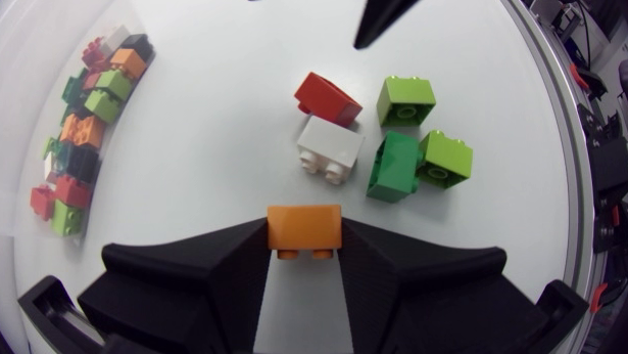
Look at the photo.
* **direct distance the orange brick at <304, 221>–the spot at pixel <188, 204>:** 99 millimeters
* **greater camera distance (the orange brick at <304, 221>, the spot at pixel <160, 117>):** The spot at pixel <160, 117>
* **the spot at pixel <417, 68>-the spot at pixel <421, 146> closer to camera:** The spot at pixel <421, 146>
* **more distant of the spot at pixel <188, 204> / the spot at pixel <485, 56>:** The spot at pixel <485, 56>
